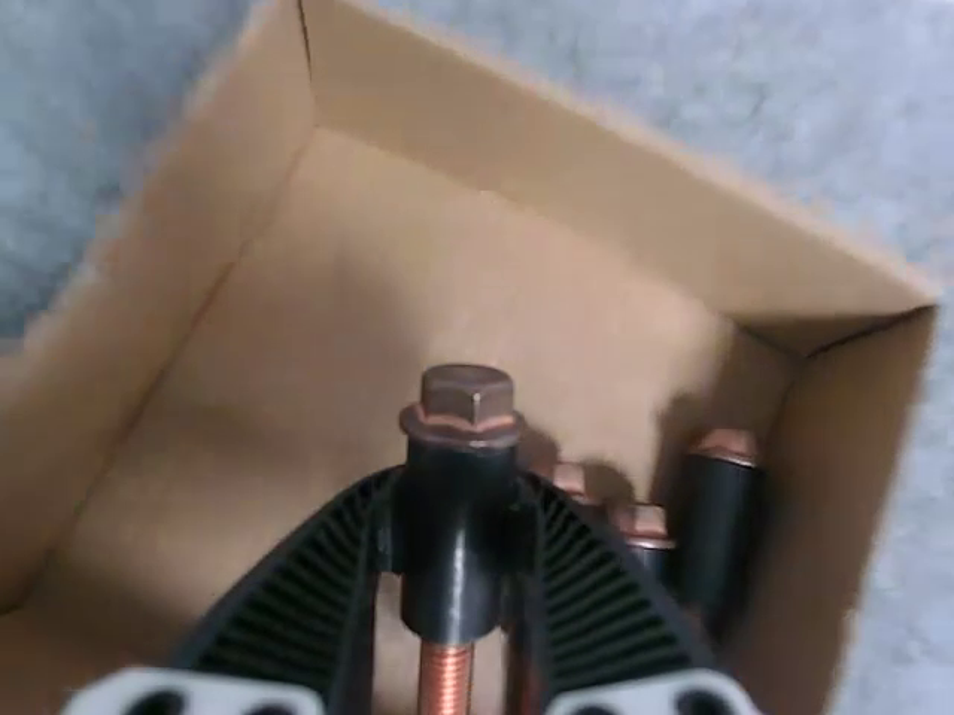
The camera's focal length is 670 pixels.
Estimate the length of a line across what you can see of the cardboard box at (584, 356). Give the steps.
Physical size ≈ 17.8 cm
Edge pixels: (9, 356), (924, 356)
Size in the image = 924 - 9 = 915 px
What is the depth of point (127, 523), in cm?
16.0
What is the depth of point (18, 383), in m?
0.116
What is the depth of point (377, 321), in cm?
17.9
